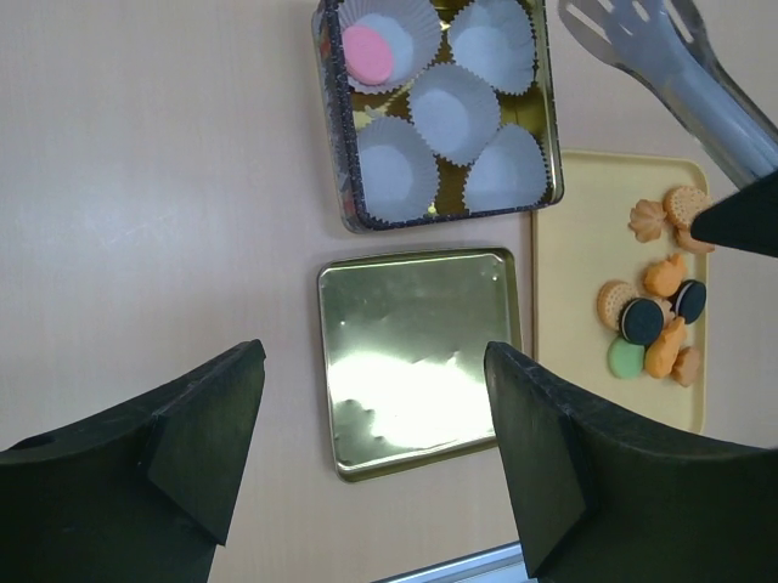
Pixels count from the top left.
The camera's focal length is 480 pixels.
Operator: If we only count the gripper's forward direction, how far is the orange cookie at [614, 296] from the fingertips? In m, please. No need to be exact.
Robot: about 0.20 m
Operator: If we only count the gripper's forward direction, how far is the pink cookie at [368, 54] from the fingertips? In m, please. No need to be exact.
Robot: about 0.28 m
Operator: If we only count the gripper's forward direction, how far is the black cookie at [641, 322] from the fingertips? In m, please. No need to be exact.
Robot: about 0.18 m
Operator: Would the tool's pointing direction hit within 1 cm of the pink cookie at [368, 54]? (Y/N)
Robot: N
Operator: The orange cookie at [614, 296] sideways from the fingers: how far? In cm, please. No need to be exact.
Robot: right by 22 cm
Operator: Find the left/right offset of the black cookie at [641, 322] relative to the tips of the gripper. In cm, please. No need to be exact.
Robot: right by 24 cm
